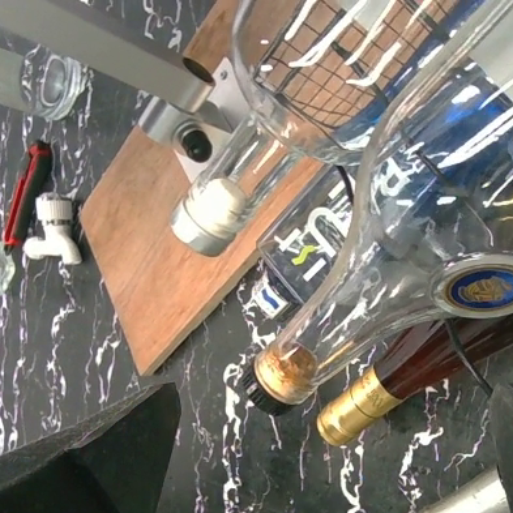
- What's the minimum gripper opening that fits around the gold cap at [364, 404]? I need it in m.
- 0.027 m
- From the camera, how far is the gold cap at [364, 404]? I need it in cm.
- 35.8 cm
